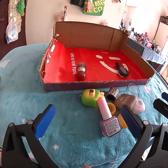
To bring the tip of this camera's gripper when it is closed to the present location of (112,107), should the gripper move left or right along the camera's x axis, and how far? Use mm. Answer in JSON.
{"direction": "right", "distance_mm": 55}

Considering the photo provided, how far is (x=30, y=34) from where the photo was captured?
0.97 meters

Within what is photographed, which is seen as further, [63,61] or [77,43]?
[77,43]

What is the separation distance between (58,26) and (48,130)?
1.208 ft

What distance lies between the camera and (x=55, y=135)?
11.6 cm

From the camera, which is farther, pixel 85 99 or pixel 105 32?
pixel 105 32

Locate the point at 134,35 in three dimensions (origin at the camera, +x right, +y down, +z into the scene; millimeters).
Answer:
(1052, -1027, 1186)

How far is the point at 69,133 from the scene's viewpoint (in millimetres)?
125

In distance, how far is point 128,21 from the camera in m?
1.07

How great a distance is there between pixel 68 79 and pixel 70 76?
12mm

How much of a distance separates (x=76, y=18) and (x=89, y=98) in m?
1.36

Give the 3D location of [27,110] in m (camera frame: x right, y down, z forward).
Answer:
(-0.124, 0.058, 0.137)

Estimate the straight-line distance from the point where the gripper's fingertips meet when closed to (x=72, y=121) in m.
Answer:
0.05

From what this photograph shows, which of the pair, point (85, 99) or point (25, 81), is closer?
point (85, 99)

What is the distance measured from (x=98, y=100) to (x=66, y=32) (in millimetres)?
318

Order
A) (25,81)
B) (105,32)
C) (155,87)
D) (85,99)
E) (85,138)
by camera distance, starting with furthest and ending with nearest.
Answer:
(105,32), (155,87), (25,81), (85,99), (85,138)

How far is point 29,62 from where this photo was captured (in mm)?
254

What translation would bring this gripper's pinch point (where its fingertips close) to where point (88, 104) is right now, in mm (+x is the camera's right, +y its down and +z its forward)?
(3, 9, 26)

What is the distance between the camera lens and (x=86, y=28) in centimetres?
29.8

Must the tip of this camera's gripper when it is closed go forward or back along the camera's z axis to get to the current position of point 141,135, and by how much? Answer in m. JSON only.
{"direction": "back", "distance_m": 0.084}

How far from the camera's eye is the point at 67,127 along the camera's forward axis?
132 mm

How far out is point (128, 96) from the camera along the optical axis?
166 mm

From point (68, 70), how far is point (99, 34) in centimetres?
24.8

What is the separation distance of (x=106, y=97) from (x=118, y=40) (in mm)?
344

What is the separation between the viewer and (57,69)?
0.21m

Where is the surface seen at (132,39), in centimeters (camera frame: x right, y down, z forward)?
(95.0, -88.4, 116.3)

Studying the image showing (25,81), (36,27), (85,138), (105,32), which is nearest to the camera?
(85,138)
